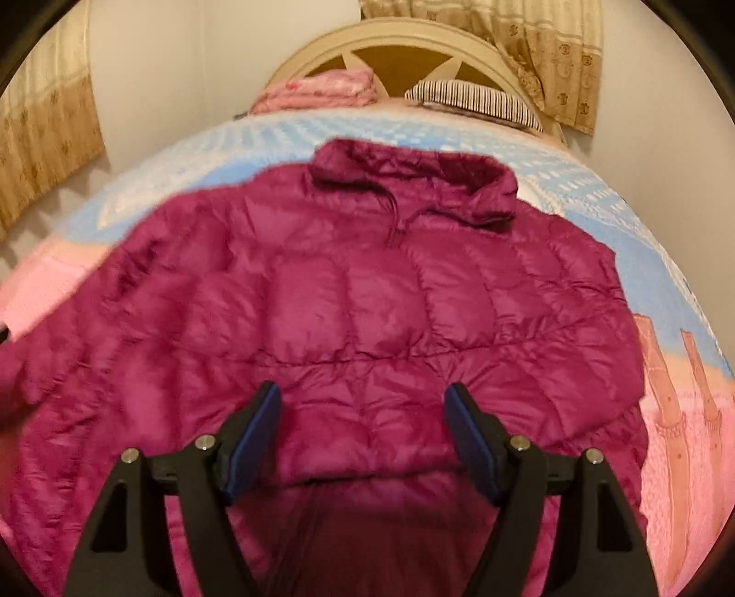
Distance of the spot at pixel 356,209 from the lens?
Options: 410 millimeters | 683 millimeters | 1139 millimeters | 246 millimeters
246 millimeters
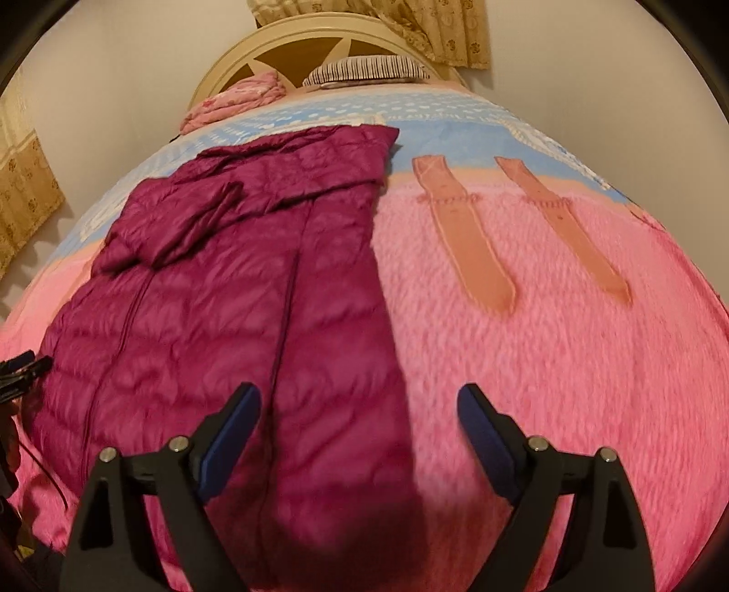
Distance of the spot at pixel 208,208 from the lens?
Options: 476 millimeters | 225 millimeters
225 millimeters
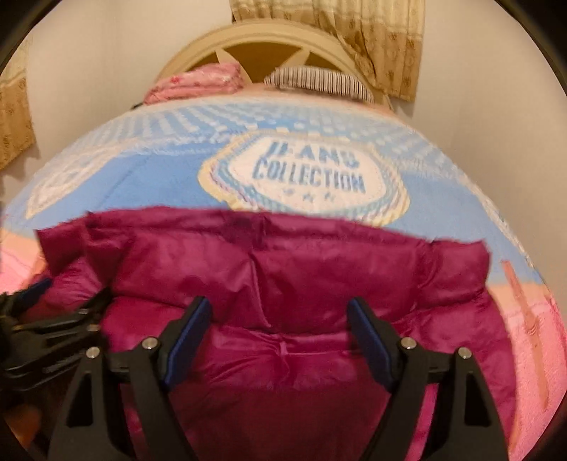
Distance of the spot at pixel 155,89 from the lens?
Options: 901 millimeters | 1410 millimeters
901 millimeters
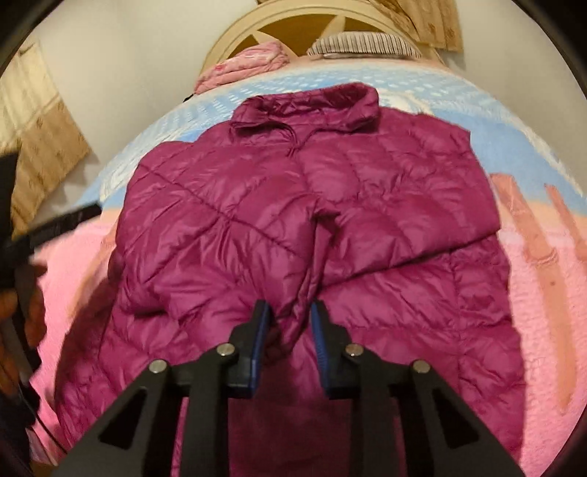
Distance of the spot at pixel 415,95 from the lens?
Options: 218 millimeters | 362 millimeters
362 millimeters
